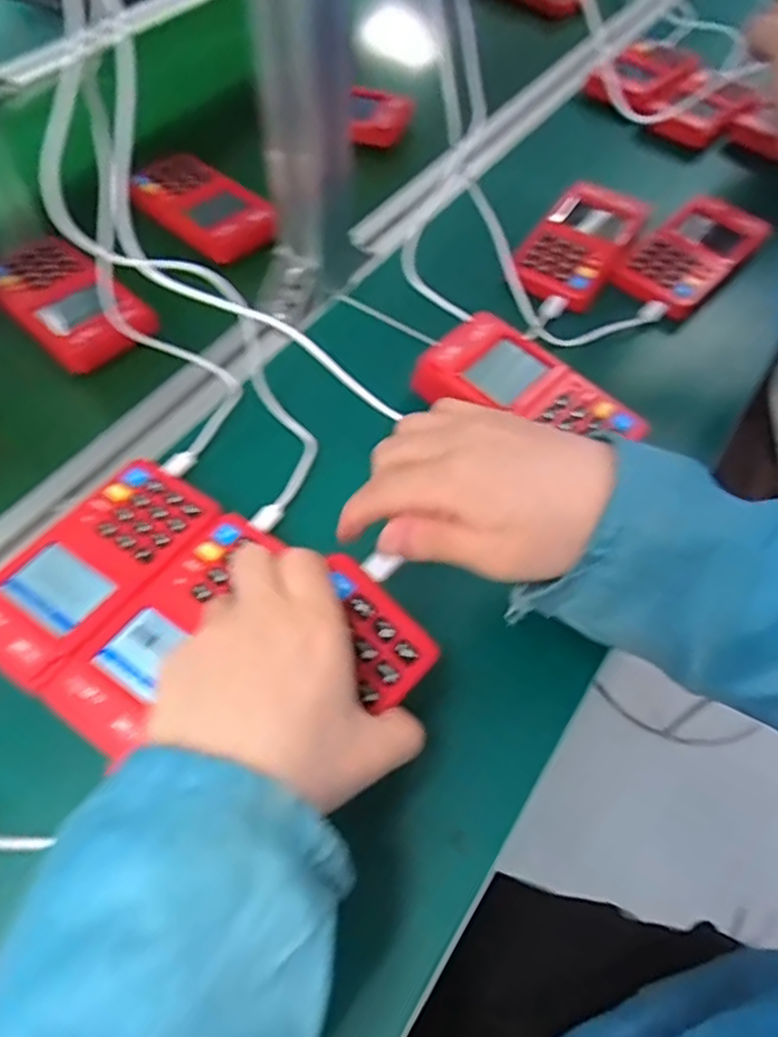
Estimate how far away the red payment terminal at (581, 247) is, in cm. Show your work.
Opposite edges: (613, 191), (539, 299)
Actual size ≈ 10.5 cm
Size in the image = √((613 - 539)² + (299 - 191)²) = 131 px
Focal length ≈ 680 px
Depth = focal length × actual size / size in the image = 680 × 10.5 / 131 = 54.5 cm
